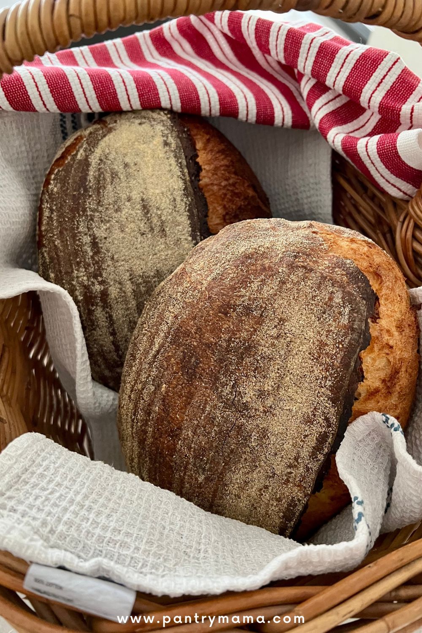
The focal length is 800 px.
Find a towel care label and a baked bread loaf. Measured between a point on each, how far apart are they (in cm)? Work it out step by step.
Towel care label: pixel (80, 591), depth ≈ 40.5 cm
Baked bread loaf: pixel (135, 216), depth ≈ 62.2 cm
Gap across the image ≈ 21.6 cm
Depth gap = 62.2 - 40.5 = 21.7 cm
Straight-line distance = √(gap across the image² + depth gap²) = √(21.6² + 21.7²) = 30.6 cm
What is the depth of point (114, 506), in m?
0.465
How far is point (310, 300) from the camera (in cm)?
51.0
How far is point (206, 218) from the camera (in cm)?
64.4
